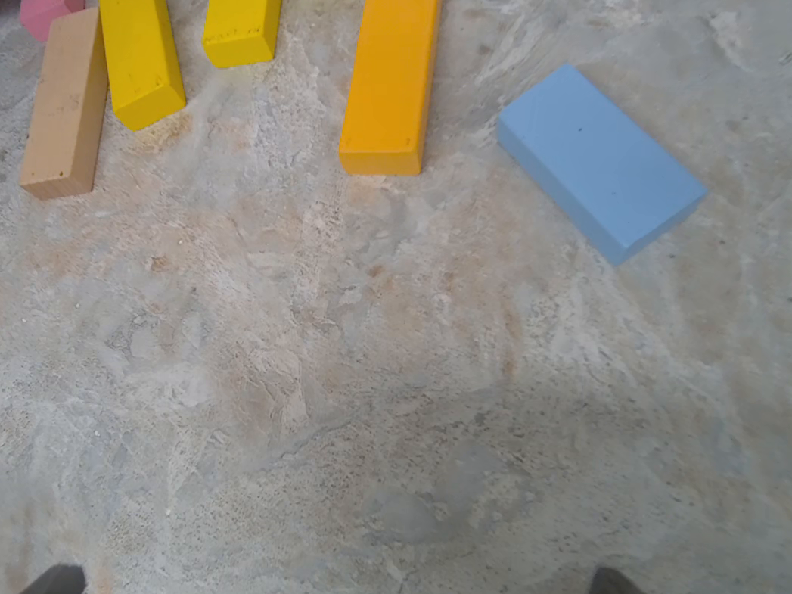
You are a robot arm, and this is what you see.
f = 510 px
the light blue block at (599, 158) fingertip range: 14 cm
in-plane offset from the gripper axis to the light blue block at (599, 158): 8 cm to the right; 5 cm up
